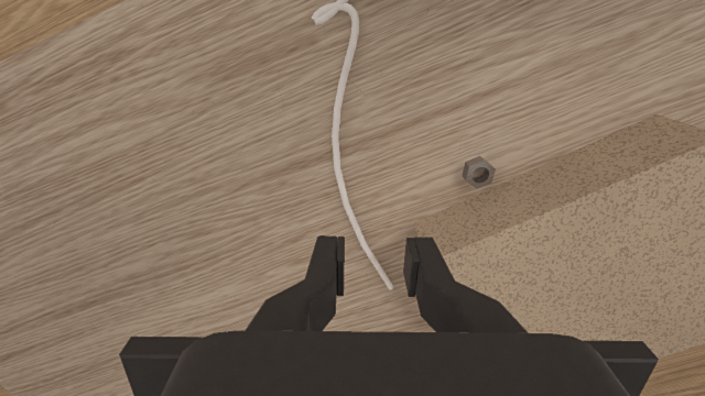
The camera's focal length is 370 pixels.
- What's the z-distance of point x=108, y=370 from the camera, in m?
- Around 0.485m.
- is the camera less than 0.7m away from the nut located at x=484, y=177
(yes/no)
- yes
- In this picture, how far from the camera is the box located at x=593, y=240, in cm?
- Maybe 32.2cm.
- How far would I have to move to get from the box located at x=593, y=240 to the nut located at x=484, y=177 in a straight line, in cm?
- Around 10.6cm, point to point.
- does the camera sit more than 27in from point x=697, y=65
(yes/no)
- no
